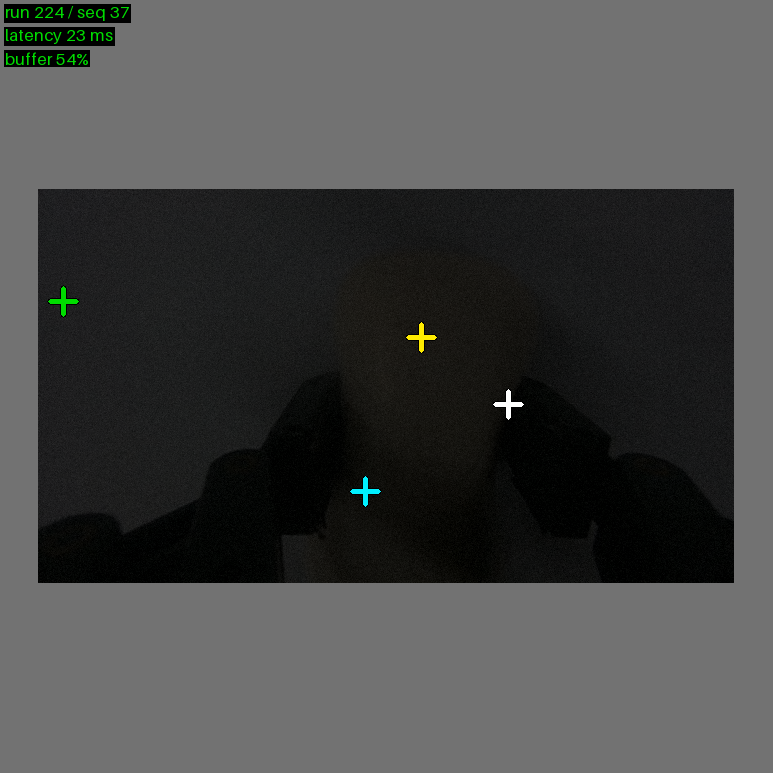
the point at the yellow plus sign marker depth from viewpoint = 7.4 centimetres.
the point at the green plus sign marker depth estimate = 10.9 centimetres.
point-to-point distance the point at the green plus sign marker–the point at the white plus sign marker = 13.4 centimetres.
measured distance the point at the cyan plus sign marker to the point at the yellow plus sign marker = 3.6 centimetres.
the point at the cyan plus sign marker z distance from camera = 7.8 centimetres.
